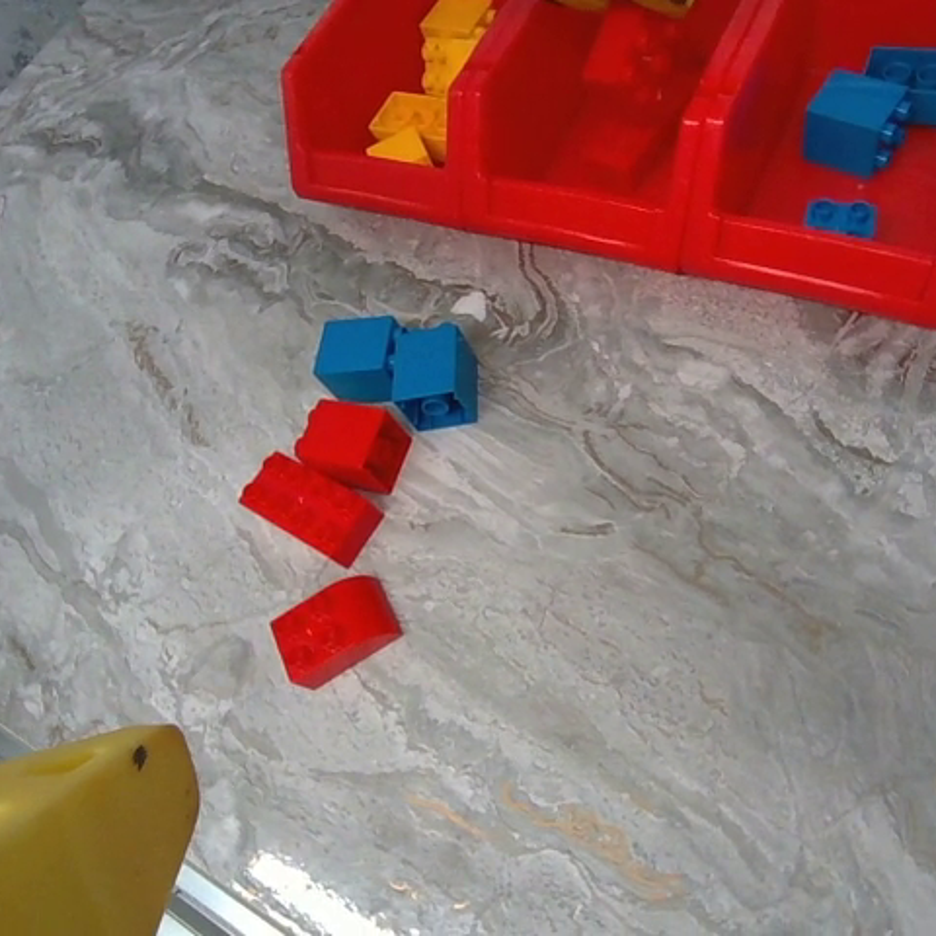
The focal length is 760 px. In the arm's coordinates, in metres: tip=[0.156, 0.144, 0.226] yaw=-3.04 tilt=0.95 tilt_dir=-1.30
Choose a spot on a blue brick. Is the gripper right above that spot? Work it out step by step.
Blue brick: pixel (433, 361)
Spot straight below the gripper: (709, 827)
Offset right in the picture ≈ -0.105 m
Offset up in the picture ≈ 0.202 m
Picture right, in the arm's axes = (cos(yaw), sin(yaw)) = (cos(-3.04), sin(-3.04)) = (-0.995, -0.101)
Picture up, in the arm's axes = (-sin(yaw), cos(yaw)) = (0.101, -0.995)
Move = offset right × picture right + offset up × picture up = -0.105 × (-0.995, -0.101) + 0.202 × (0.101, -0.995) = (0.125, -0.190) m
New position = tip + move = (0.156, 0.144) + (0.125, -0.190) = (0.281, -0.046) m
Distance to move = √(0.125² + (-0.190)²) = 0.227 m
Lined up (within 0.02 m)? 0.227 ≥ 0.02, so no
